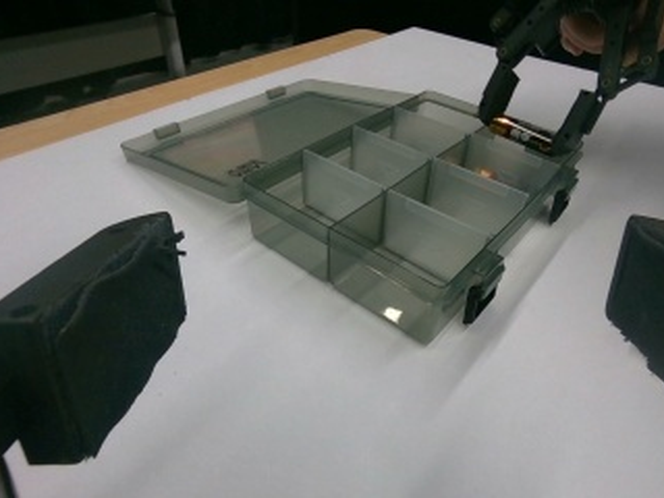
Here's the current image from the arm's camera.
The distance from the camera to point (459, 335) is 223 millimetres.
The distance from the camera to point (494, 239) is 216 millimetres.
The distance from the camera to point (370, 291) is 225 millimetres.
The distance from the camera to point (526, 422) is 187 millimetres.
